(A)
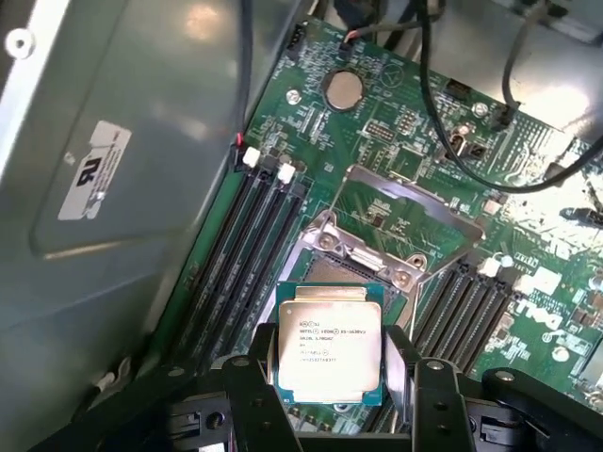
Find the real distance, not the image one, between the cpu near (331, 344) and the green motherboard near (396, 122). Around 128 mm.
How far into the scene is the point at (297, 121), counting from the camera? Around 210 mm.
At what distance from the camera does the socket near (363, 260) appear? Around 204 mm.
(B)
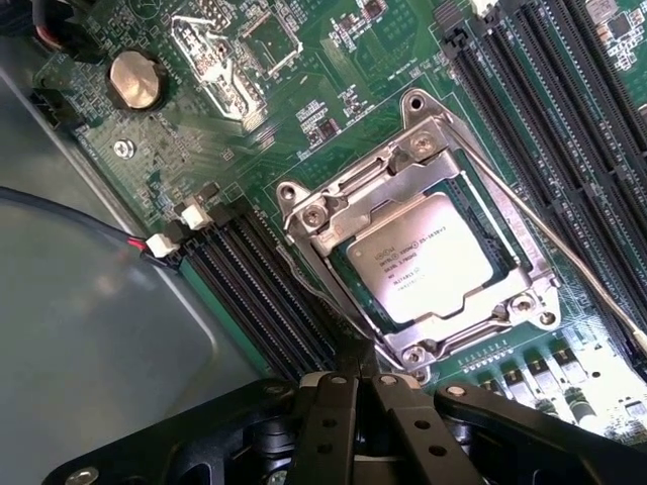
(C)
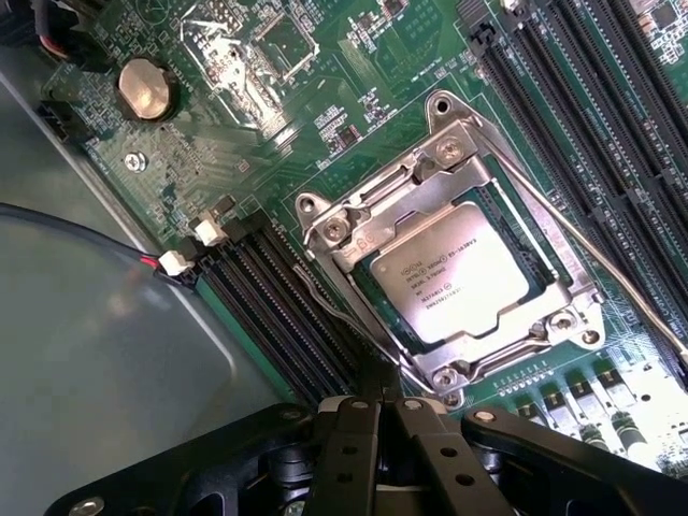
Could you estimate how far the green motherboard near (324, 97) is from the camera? Around 141 mm.
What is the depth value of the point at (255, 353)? Around 180 mm.
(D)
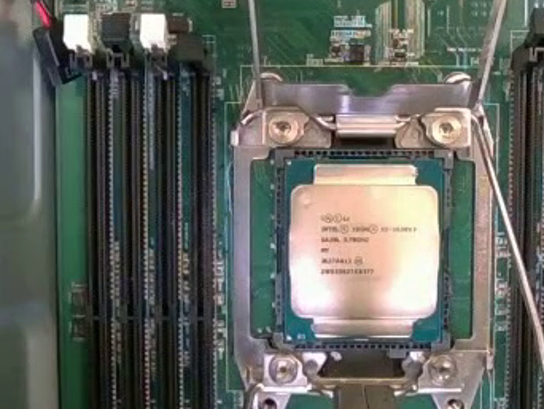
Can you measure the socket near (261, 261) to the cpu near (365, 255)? Around 31 mm.
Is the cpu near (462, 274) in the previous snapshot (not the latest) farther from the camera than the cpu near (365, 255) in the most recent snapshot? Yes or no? No.
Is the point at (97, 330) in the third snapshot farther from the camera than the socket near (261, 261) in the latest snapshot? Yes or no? No.
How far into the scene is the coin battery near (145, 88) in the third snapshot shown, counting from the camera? Around 148 mm.
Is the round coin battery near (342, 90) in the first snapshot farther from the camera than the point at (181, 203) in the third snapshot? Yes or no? Yes.
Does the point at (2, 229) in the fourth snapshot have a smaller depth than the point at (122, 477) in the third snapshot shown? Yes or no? No.
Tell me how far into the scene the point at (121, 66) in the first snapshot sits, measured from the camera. Around 98 mm.
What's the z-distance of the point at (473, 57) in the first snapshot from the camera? Around 211 mm.
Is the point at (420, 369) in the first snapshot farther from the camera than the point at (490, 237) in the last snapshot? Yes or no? No.
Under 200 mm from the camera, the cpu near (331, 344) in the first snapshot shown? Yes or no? Yes.
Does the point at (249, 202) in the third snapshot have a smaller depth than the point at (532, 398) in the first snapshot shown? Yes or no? No.
